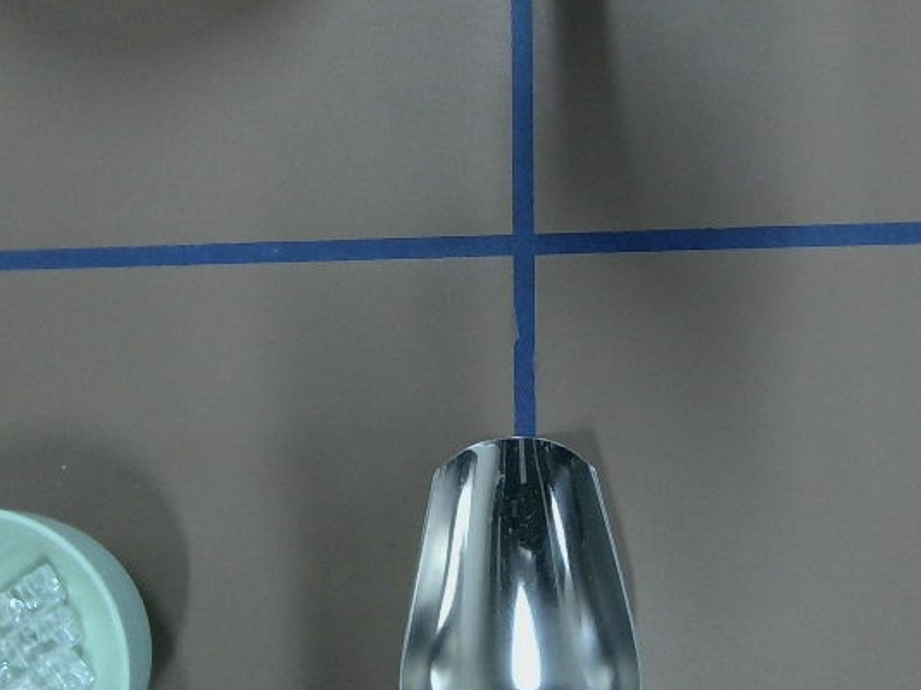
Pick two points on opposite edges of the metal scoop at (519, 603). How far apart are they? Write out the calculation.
Physical size ≈ 9.3 cm
Edges: (411, 603), (628, 603)
Apparent size = 628 - 411 = 217 px
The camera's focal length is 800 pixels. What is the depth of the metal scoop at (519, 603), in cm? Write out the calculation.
Distance from the camera = focal length · physical size / apparent size = 800 · 9.3 / 217 = 34.3 cm
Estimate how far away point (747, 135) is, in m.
0.368
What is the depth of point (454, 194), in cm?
37.7
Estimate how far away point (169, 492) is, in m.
0.379
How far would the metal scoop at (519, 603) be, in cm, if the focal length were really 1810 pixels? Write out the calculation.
Distance from the camera = focal length · physical size / apparent size = 1810 · 9.3 / 217 = 77.6 cm
